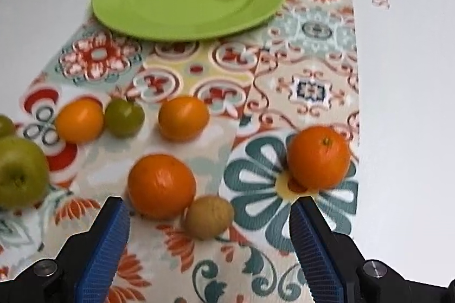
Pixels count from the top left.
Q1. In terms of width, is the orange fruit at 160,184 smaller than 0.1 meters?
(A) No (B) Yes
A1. B

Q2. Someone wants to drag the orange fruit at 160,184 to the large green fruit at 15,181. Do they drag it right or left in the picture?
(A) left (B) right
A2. A

